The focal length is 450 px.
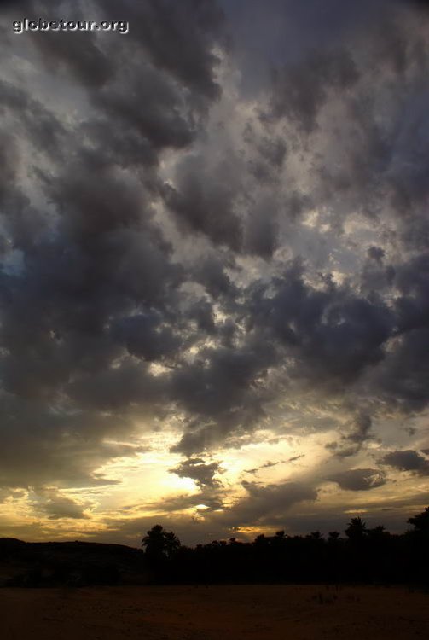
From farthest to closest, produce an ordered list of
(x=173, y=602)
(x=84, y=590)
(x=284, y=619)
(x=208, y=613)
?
1. (x=84, y=590)
2. (x=173, y=602)
3. (x=208, y=613)
4. (x=284, y=619)

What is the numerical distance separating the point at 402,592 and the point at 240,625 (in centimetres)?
1976

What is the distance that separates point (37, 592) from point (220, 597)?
21.0 meters

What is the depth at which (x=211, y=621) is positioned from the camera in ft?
102

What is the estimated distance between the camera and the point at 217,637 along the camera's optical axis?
23.5 metres

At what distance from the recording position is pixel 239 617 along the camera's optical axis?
33625mm

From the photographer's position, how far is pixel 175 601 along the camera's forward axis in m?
47.7

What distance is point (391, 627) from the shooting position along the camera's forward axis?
24875mm

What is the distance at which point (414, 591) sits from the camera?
41125 millimetres

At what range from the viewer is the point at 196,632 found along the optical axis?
24.6 m

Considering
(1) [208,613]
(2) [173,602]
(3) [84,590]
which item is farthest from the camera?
(3) [84,590]

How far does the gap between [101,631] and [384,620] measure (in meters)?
16.6

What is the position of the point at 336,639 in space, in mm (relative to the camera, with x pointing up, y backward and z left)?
(-16286, -22781, -6219)

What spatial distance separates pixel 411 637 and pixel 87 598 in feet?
116

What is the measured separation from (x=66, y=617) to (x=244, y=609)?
16614 millimetres

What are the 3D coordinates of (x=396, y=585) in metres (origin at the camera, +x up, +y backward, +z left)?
(-29.17, -49.06, -19.95)

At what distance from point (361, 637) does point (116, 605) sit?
81.1 ft

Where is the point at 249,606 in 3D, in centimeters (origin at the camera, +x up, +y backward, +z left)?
(-2556, -3991, -312)

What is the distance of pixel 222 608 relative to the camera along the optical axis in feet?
132

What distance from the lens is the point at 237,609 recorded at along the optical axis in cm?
3869

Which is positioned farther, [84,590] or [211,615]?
[84,590]

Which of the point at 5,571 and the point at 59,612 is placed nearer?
the point at 59,612
